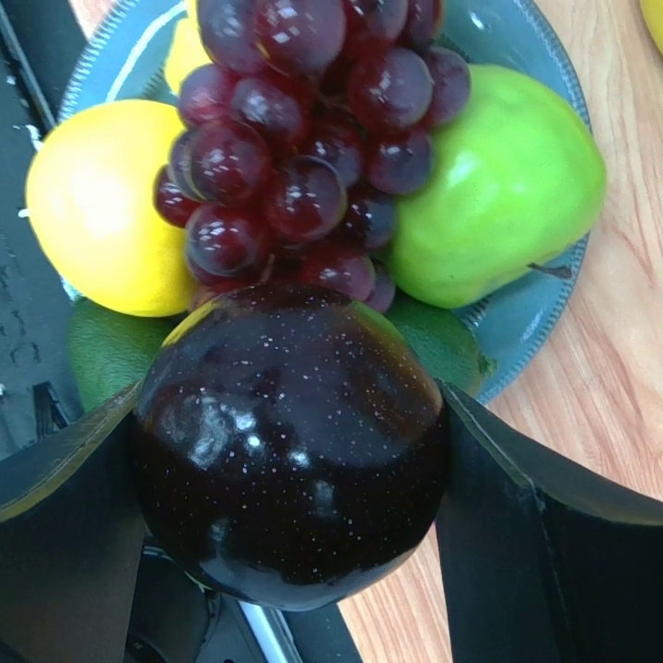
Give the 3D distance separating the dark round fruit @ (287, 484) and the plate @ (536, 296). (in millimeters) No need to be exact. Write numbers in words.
one hundred seventy-five millimetres
